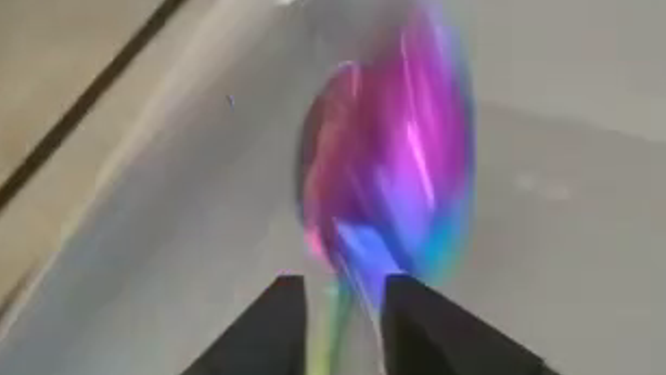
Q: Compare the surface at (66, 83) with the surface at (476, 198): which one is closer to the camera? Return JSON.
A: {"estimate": "surface at (476, 198)"}
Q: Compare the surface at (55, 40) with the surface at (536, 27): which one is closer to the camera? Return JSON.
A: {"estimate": "surface at (536, 27)"}
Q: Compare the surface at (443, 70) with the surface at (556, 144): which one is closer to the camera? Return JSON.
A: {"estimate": "surface at (443, 70)"}
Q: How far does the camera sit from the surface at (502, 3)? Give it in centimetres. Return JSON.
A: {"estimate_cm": 19.0}
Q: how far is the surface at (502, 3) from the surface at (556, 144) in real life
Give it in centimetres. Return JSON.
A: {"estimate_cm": 5.0}
